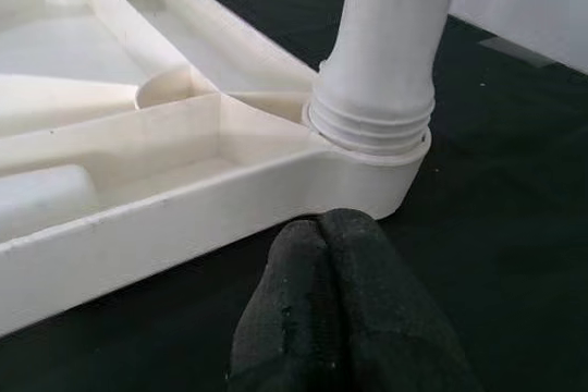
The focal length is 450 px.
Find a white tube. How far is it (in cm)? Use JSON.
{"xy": [371, 105], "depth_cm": 16.7}
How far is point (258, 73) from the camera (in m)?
0.260
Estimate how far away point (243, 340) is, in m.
0.066
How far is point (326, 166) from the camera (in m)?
0.175
